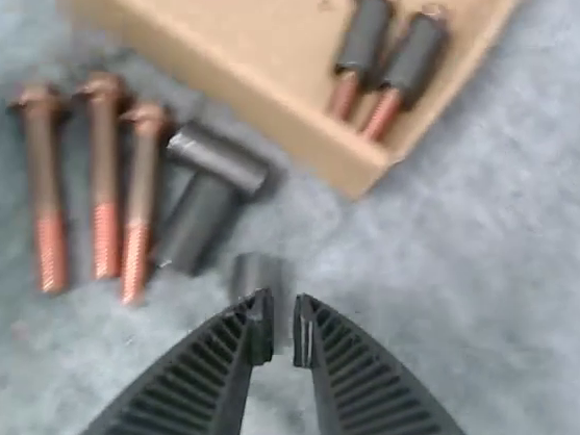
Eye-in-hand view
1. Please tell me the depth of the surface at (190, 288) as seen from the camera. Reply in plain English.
I'd estimate 0.165m.
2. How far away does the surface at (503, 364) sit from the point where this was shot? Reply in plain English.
Somewhere near 0.169m.
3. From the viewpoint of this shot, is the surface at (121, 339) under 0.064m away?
No.
